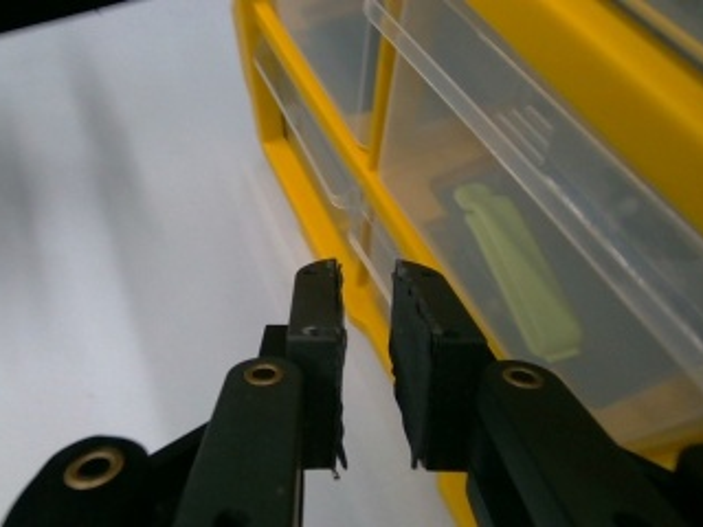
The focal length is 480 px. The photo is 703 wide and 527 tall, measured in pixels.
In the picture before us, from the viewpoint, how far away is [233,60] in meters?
0.391

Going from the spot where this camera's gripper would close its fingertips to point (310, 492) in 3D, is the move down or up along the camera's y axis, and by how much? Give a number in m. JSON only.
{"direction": "down", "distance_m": 0.107}

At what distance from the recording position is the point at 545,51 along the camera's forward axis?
83 mm

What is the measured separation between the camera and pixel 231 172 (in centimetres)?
33.4

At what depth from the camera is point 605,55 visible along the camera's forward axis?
0.075m

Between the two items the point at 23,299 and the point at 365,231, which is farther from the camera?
the point at 23,299

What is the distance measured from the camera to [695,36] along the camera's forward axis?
0.071 meters

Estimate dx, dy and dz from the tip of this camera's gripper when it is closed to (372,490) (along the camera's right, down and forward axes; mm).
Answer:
(9, 106, 125)

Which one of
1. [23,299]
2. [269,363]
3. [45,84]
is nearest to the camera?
[269,363]

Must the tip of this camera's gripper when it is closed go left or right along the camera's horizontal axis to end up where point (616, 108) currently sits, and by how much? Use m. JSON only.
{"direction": "right", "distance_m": 0.040}

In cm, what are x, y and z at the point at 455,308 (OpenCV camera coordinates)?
(1.8, 0.8, 8.5)

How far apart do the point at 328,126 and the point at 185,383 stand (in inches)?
6.36

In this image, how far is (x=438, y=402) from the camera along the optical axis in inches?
3.02

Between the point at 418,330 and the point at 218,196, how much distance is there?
26.7 cm

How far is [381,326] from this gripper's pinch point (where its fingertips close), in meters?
0.144

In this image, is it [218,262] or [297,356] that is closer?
[297,356]

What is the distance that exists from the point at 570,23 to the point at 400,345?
0.062 m

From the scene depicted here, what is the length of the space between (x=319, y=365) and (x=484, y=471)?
29 millimetres

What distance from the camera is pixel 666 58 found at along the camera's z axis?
7.3cm

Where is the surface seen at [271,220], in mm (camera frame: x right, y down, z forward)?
(-54, -28, 314)

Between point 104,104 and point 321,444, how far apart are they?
0.378 m

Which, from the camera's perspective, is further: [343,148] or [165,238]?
[165,238]

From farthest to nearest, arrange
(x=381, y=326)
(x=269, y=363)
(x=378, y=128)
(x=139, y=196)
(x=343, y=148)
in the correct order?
1. (x=139, y=196)
2. (x=381, y=326)
3. (x=343, y=148)
4. (x=378, y=128)
5. (x=269, y=363)

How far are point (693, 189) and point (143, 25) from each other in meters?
0.462

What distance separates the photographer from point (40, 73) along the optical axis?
37.9cm

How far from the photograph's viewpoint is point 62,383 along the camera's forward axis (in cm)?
25.6

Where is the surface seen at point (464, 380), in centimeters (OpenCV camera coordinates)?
(1.8, 1.8, 7.6)
